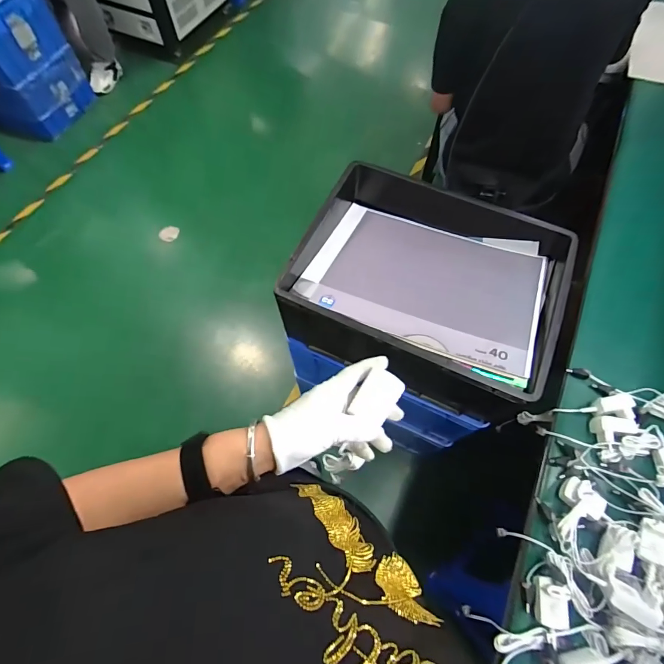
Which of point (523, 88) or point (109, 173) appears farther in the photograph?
point (109, 173)

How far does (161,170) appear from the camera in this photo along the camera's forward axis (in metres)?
2.112

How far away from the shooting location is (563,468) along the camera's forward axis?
0.639 metres

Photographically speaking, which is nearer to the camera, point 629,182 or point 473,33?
point 473,33

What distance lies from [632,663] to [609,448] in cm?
28.7

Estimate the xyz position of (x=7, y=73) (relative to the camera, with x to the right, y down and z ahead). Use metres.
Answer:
(-1.479, -1.177, 1.721)

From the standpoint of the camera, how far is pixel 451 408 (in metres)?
0.869

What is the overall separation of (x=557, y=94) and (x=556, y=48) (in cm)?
10.2

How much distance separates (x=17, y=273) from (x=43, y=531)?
198.5 centimetres

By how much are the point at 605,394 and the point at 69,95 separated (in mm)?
2688

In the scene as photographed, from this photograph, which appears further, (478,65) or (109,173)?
(109,173)

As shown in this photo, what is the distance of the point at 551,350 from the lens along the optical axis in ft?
2.257

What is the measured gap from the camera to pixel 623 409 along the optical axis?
0.660 meters

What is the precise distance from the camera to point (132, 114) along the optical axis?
2125 millimetres

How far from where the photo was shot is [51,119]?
1.977 metres

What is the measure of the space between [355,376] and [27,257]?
2.035m

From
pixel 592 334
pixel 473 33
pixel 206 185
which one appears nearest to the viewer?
pixel 592 334

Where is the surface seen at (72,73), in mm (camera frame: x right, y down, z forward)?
(-1375, -1365, 1997)

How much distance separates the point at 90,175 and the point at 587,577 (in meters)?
2.429

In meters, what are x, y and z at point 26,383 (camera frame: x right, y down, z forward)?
(-1.454, 0.243, 1.795)

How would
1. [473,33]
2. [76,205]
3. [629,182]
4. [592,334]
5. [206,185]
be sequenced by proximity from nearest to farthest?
[592,334] → [473,33] → [629,182] → [76,205] → [206,185]

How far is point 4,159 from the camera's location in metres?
1.912

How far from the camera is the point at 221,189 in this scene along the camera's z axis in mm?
2457
